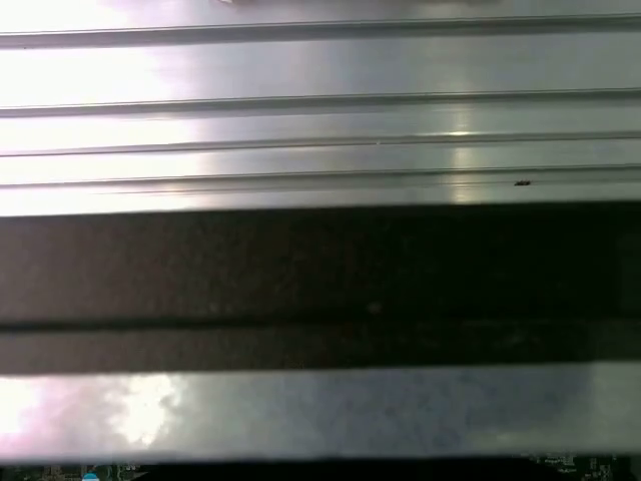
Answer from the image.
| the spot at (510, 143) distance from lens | 0.21 m |
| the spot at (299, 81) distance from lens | 0.21 m |
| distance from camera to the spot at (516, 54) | 0.21 m |
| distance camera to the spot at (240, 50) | 0.21 m |
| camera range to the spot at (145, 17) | 0.21 m |
